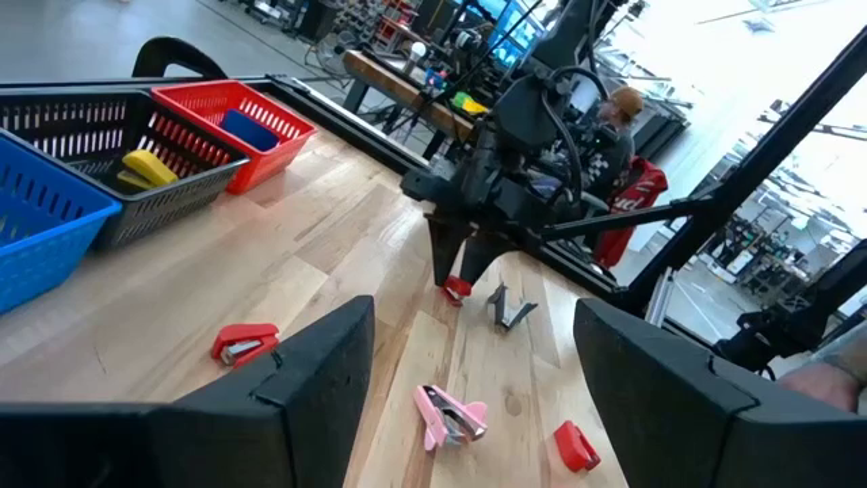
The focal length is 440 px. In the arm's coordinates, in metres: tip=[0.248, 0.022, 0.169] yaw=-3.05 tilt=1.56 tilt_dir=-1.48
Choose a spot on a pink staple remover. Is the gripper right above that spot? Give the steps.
Pink staple remover: pixel (453, 419)
Spot straight below the gripper: below the image
Gap right in the image ~ 0.086 m
Gap up in the image ~ 0.159 m
Image right, in the arm's axes = (cos(yaw), sin(yaw)) = (cos(-3.05), sin(-3.05)) = (-0.996, -0.091)
Image up, in the arm's axes = (-sin(yaw), cos(yaw)) = (0.091, -0.996)
Move = gap right * image right + gap up * image up = 0.086 * (-0.996, -0.091) + 0.159 * (0.091, -0.996) = (-0.071, -0.166) m
Goal = tip + move = (0.248, 0.022) + (-0.071, -0.166) = (0.177, -0.144) m
Length of the move = sqrt((-0.071)**2 + (-0.166)**2) = 0.181 m
Lined up (within 0.02 m)? 0.181 >= 0.02, so no
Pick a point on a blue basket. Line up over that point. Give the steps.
Blue basket: pixel (56, 210)
Spot straight below the gripper: below the image
Gap right in the image ~ -0.195 m
Gap up in the image ~ 0.144 m
Image right, in the arm's axes = (cos(yaw), sin(yaw)) = (cos(-3.05), sin(-3.05)) = (-0.996, -0.091)
Image up, in the arm's axes = (-sin(yaw), cos(yaw)) = (0.091, -0.996)
Move = gap right * image right + gap up * image up = -0.195 * (-0.996, -0.091) + 0.144 * (0.091, -0.996) = (0.207, -0.126) m
Goal = tip + move = (0.248, 0.022) + (0.207, -0.126) = (0.455, -0.104) m
Length of the move = sqrt(0.207**2 + (-0.126)**2) = 0.242 m
Lined up before moving (within 0.02 m)? 0.242 >= 0.02, so no
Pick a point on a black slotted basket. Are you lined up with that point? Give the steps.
Black slotted basket: pixel (86, 128)
Spot straight below the gripper: below the image
Gap right in the image ~ -0.257 m
Gap up in the image ~ 0.246 m
Image right, in the arm's axes = (cos(yaw), sin(yaw)) = (cos(-3.05), sin(-3.05)) = (-0.996, -0.091)
Image up, in the arm's axes = (-sin(yaw), cos(yaw)) = (0.091, -0.996)
Move = gap right * image right + gap up * image up = -0.257 * (-0.996, -0.091) + 0.246 * (0.091, -0.996) = (0.278, -0.222) m
Goal = tip + move = (0.248, 0.022) + (0.278, -0.222) = (0.526, -0.200) m
Length of the move = sqrt(0.278**2 + (-0.222)**2) = 0.356 m
Lined up (within 0.02 m)? 0.356 >= 0.02, so no
